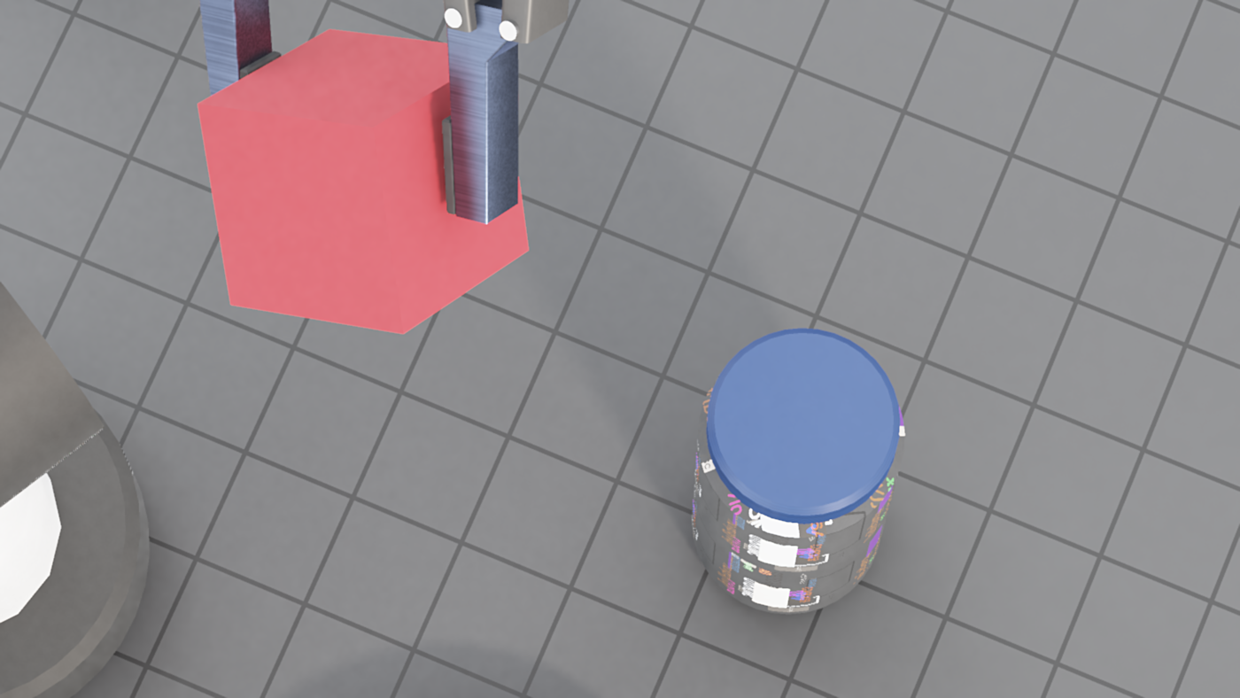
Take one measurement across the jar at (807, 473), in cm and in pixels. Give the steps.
Physical span: about 5.8 cm
Edges: (697, 446), (892, 495)
Apparent span = sqrt((892 - 697)^2 + (495 - 446)^2) = 201 px
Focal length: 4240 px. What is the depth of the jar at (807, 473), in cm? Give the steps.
Distance from the camera = focal length * physical span / apparent span = 4240 * 5.8 / 201 = 122.3 cm
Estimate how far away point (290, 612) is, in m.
1.33
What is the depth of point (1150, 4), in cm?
138.7
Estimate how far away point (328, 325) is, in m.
1.36
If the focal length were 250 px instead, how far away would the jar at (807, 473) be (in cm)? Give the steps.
Distance from the camera = focal length * physical span / apparent span = 250 * 5.8 / 201 = 7.2 cm
